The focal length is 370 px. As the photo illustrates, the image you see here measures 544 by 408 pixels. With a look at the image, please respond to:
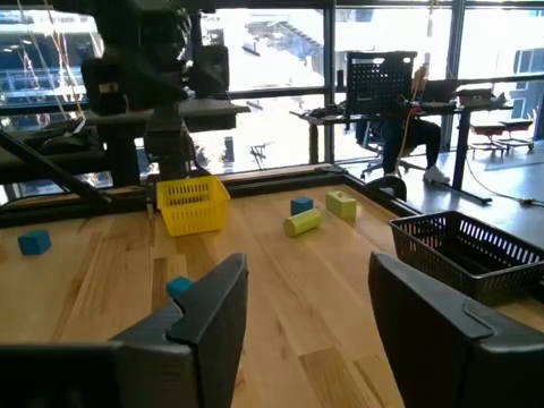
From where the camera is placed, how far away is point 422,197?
10.564 feet

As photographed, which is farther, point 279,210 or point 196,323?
point 279,210

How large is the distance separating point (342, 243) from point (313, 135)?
2256 millimetres

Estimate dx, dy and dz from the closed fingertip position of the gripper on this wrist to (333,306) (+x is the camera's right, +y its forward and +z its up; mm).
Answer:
(56, 297, -94)

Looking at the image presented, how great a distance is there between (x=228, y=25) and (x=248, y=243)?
10.555 feet

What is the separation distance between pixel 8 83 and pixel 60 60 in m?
0.470

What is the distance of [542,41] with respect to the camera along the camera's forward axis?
162.27 inches

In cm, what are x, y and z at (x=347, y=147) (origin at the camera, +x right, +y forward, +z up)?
(70.7, 344.7, 52.4)

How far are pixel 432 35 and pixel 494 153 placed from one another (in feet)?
5.025

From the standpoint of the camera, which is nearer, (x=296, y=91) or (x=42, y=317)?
(x=42, y=317)

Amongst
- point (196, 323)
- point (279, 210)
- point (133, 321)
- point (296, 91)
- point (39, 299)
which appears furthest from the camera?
point (296, 91)

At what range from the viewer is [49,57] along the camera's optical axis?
3.100 m

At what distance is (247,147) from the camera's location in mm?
3463

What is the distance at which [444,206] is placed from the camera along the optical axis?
9.831 feet

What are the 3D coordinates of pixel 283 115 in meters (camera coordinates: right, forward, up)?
(0.114, 3.467, 0.834)

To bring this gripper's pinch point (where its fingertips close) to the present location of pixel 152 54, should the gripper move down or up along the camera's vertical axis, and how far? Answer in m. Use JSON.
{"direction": "up", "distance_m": 0.199}

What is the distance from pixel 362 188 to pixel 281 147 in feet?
9.192

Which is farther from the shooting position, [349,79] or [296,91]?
[296,91]

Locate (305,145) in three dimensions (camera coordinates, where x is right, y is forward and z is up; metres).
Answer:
(0.324, 3.553, 0.561)

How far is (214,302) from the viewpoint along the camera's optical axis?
75 mm

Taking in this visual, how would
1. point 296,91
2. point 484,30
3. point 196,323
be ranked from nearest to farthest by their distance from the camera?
point 196,323, point 296,91, point 484,30

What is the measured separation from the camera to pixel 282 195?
0.783 meters

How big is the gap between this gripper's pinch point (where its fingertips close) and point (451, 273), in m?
0.343

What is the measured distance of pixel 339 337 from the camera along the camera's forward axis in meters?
0.359

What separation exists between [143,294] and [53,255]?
0.686 ft

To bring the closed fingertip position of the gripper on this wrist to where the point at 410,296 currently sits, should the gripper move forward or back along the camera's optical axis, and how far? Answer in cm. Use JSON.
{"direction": "back", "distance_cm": 3.2}

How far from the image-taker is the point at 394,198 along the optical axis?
68.5 cm
